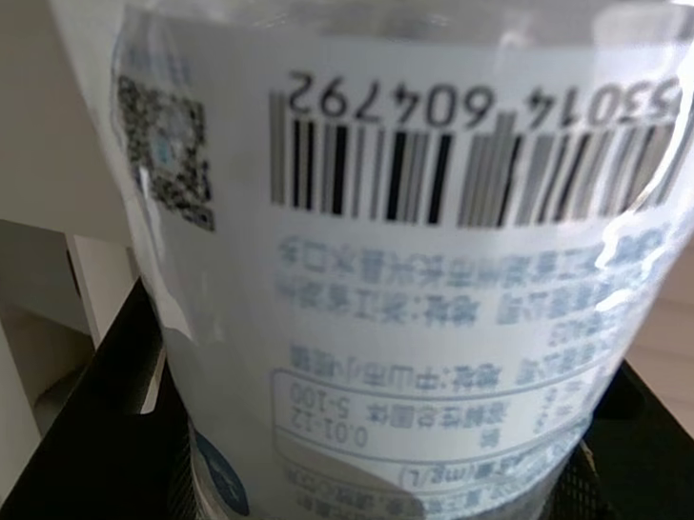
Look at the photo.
Need to know if the point at (671,354) is further from the camera than the point at (57,211). Write 1 for yes and 0 for no.
Answer:
1
What is the Euclidean distance between the point at (80,169) and the point at (671,354)? Answer in cm.
Answer:
78.8 cm.
Guess how far the point at (66,190) is from the lens. Answer in cm.
Answer:
59.1 cm.
At what distance from the camera does the point at (80,169) appear? Answer in cm.
Answer:
56.7 cm.
Is it the point at (693,308) or the point at (65,371) that's farther from the camera?
Answer:
The point at (65,371).
Determine the distance from the point at (65,371) to the point at (66,190). Answer in cm.
Answer:
69.6 cm.
